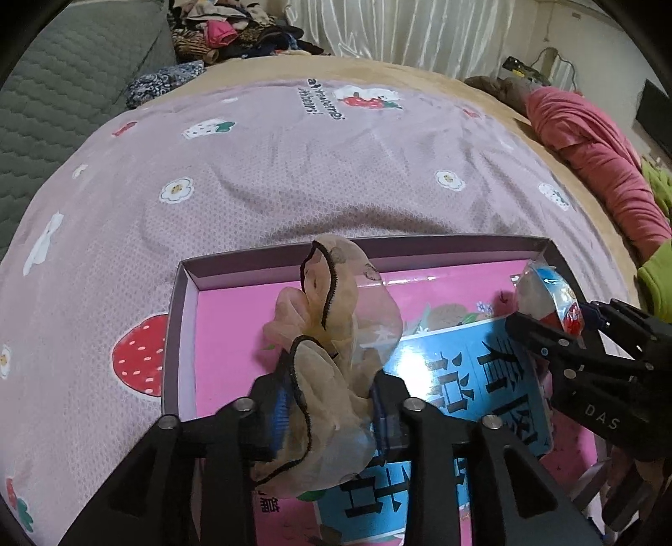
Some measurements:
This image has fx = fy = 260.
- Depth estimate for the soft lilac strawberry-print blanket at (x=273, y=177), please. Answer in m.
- 0.212 m
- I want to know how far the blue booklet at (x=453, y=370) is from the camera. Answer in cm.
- 14.2 cm
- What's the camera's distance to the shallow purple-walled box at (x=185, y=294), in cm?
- 13.3 cm
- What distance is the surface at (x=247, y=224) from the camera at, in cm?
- 18.3 cm
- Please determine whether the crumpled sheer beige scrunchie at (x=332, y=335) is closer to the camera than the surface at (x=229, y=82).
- Yes
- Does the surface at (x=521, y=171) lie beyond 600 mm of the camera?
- No
